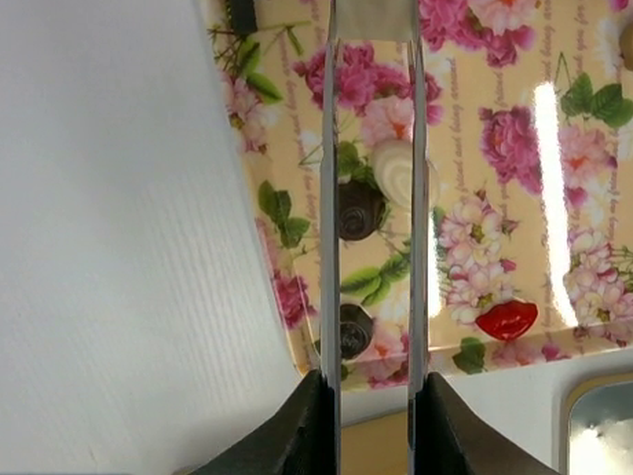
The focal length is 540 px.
Q1. If you rotated the image a full 360 degrees, which side of the white sweet at (392, 161) would the red sweet at (507, 318) be on, left or right?
A1. right

Q2. Asked which side of the red sweet at (507, 318) the white sweet at (392, 161) is on, which answer would be a lie, right or left?
A2. right

